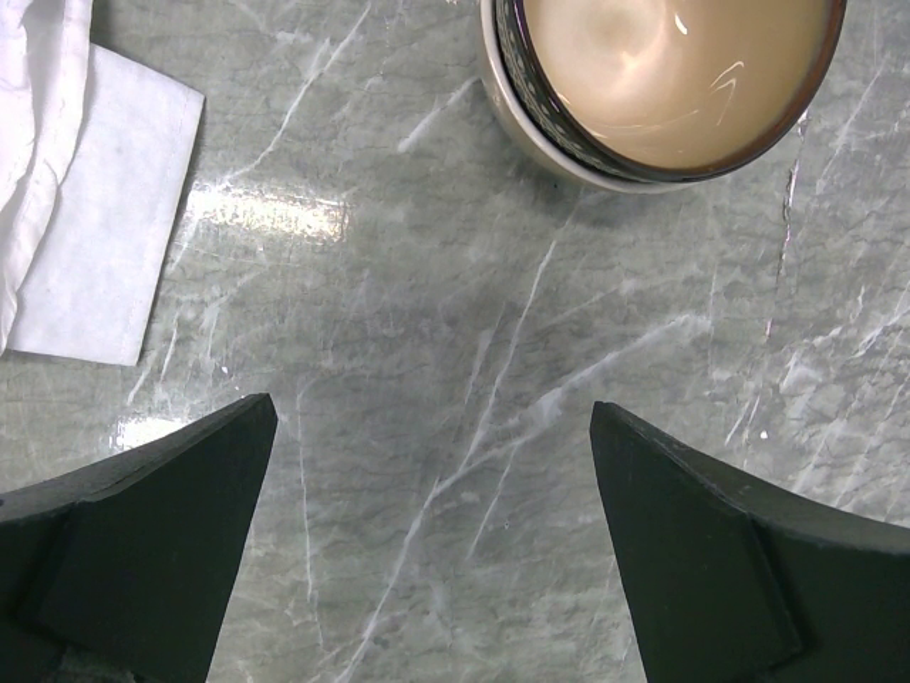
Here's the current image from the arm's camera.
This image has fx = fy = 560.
Distance from the fingertips to the plain cream bowl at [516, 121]: 99 millimetres.
